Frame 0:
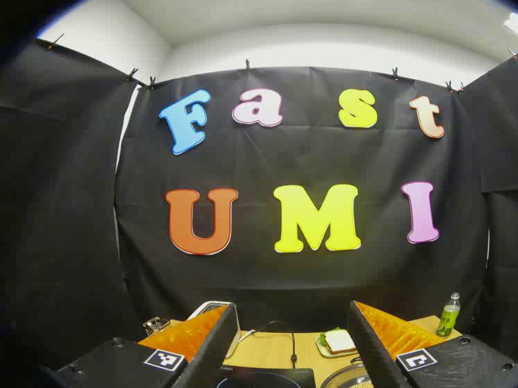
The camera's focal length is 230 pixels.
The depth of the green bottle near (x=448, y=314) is 39.9 centimetres.
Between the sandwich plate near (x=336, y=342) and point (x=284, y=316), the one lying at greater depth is point (x=284, y=316).
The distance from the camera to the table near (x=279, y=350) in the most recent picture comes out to 56.4 centimetres.
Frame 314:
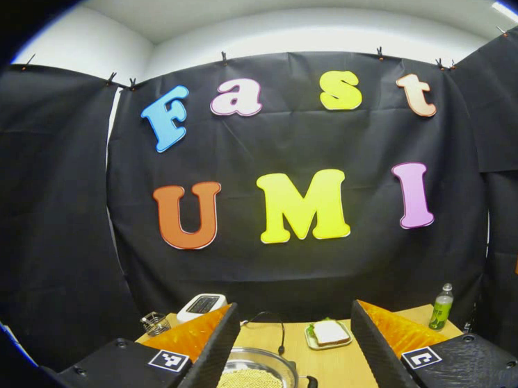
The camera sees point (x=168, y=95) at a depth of 92.9 centimetres.
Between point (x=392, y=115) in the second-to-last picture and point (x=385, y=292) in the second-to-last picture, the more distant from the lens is point (x=392, y=115) in the second-to-last picture.
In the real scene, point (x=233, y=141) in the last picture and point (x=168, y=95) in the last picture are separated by 47.8 centimetres, point to point.
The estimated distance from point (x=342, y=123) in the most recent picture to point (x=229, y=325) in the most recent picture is 89.1 centimetres.
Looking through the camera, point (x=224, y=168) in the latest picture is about 86.8 centimetres away.
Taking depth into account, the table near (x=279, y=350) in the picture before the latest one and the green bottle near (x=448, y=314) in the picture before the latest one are 58.4 centimetres apart.
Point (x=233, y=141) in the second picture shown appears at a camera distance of 87.2 centimetres.
